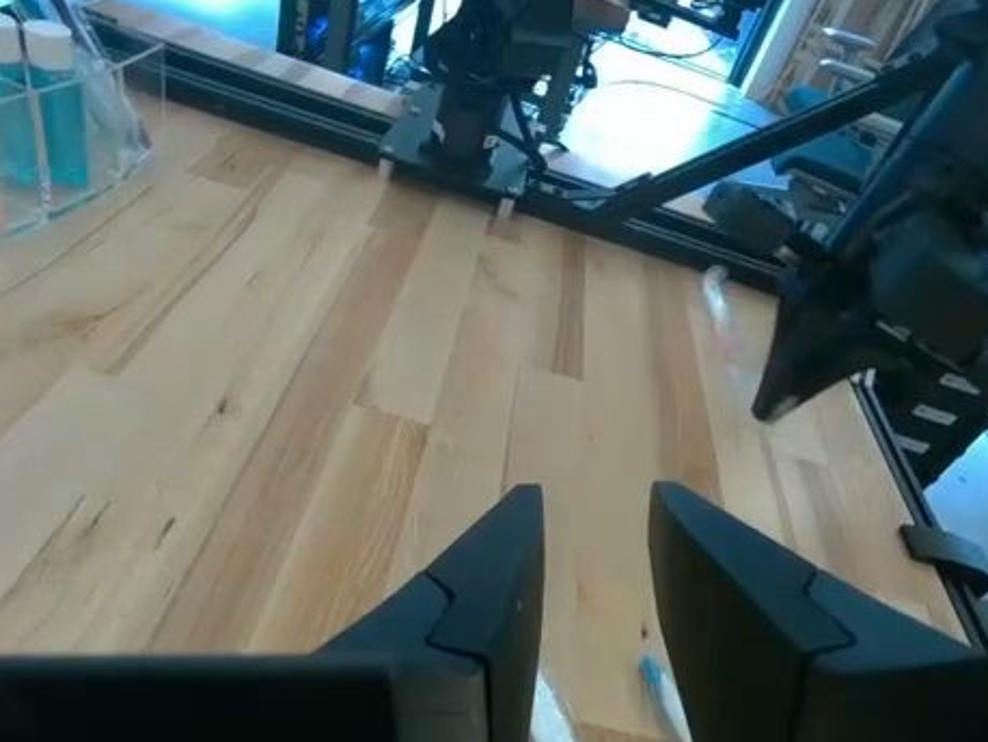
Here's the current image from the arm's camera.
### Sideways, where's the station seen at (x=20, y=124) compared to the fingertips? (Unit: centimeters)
In the left-right direction, the station seen at (x=20, y=124) is displaced from the claw by 30.2 centimeters to the left.

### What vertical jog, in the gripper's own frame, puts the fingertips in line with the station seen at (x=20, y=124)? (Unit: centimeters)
For the arm to point straight at the station seen at (x=20, y=124), its up/down shift in gripper coordinates is 6.3 centimeters up.

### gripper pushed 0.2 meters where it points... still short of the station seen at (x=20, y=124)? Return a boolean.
true

